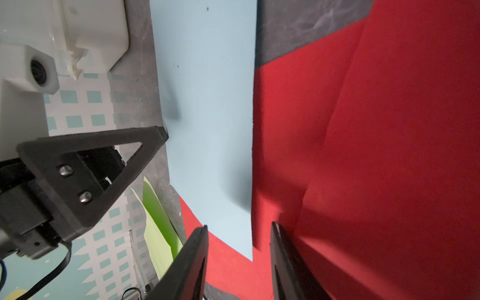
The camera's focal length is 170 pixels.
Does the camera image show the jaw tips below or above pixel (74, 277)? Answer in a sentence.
The jaw tips appear above pixel (74, 277) in the camera image.
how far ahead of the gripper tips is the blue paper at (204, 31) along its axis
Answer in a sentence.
The axial distance from the jaws to the blue paper at (204, 31) is 2.5in.
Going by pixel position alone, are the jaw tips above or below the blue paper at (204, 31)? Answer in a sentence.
The jaw tips appear below the blue paper at (204, 31) in the image.
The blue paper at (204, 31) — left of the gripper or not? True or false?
true
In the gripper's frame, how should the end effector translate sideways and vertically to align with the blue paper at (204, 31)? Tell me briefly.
You'd move 0.9in to the left and 4.0in up.
